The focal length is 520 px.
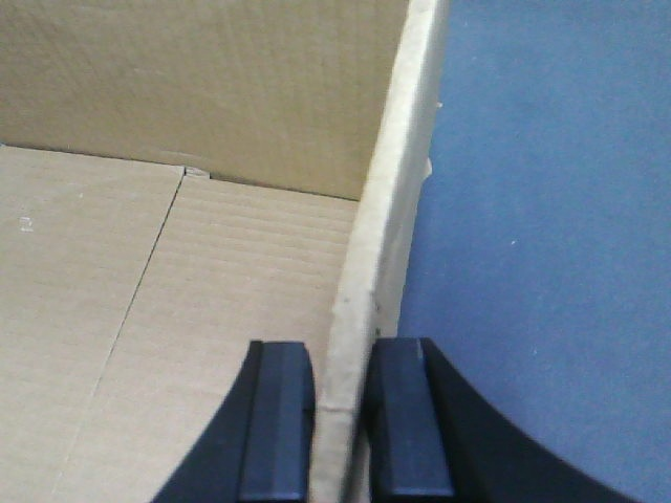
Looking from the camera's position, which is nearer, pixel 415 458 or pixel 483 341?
pixel 415 458

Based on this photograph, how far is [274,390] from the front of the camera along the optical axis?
0.090 m

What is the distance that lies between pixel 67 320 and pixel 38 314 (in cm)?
1.9

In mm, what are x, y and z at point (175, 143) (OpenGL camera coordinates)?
(-98, 56, -323)

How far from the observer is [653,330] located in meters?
0.432

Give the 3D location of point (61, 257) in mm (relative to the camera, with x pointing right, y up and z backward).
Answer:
(-167, -14, -320)

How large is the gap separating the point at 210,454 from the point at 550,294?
17.05 inches

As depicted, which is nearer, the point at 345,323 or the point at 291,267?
the point at 345,323

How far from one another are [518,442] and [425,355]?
1.10 inches

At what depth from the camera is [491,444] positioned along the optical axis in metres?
0.072

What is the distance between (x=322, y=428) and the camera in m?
0.091

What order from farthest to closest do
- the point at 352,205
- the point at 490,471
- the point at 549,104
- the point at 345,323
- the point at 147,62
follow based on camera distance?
the point at 549,104, the point at 352,205, the point at 147,62, the point at 345,323, the point at 490,471

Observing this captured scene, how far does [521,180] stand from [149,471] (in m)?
0.418

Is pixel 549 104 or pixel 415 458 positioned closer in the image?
pixel 415 458

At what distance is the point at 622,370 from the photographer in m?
0.416

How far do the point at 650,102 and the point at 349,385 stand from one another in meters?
0.616

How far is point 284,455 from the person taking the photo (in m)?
0.075

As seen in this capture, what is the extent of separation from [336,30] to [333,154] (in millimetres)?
94

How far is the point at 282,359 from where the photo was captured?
0.097 meters

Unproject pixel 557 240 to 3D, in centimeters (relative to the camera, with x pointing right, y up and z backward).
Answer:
(20.7, -0.6, -48.4)

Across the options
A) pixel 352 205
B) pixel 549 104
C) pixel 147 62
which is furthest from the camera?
pixel 549 104

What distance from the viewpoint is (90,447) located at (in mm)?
264

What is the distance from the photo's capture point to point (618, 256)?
1.548 feet
